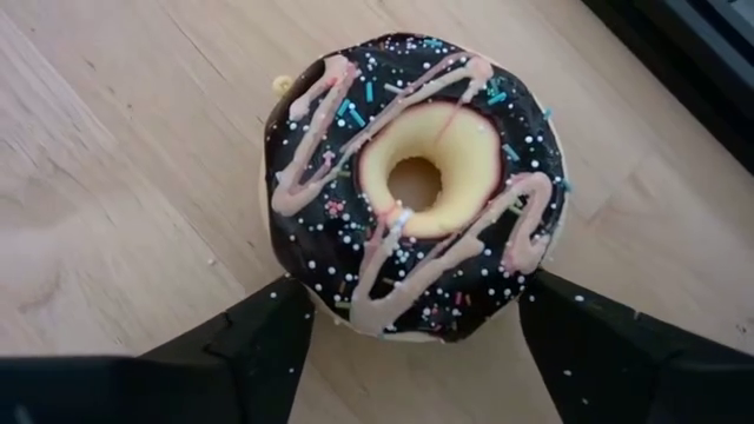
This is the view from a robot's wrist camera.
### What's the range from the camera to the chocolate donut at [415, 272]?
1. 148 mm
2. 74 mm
2. 74 mm

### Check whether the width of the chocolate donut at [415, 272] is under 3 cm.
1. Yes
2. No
2. No

